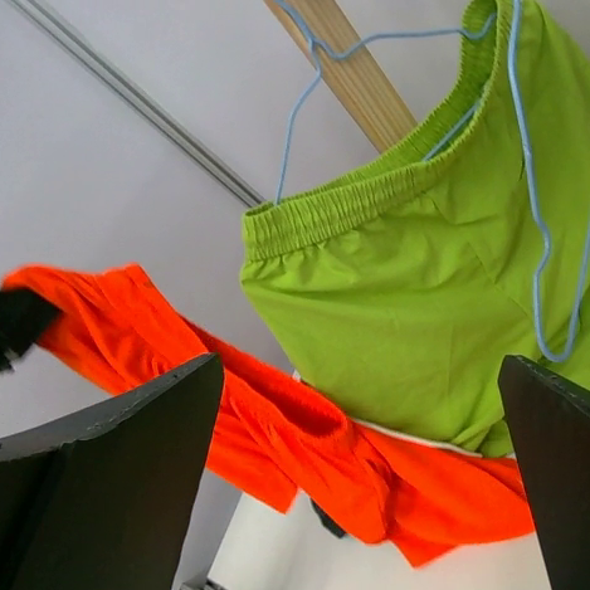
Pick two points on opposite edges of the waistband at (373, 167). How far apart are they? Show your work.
Actual size ≈ 26.6 cm
Endpoints: (281, 254), (507, 42)
Apparent size = sqrt((507 - 281)^2 + (254 - 42)^2) = 310 px
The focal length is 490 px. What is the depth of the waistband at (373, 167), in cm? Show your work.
Distance from the camera = focal length * actual size / apparent size = 490 * 26.6 / 310 = 42.0 cm
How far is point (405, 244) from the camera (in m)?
0.45
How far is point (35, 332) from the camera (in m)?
0.43
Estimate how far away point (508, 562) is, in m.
0.55
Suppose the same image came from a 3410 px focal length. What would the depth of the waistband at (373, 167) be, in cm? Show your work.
Distance from the camera = focal length * actual size / apparent size = 3410 * 26.6 / 310 = 292.6 cm
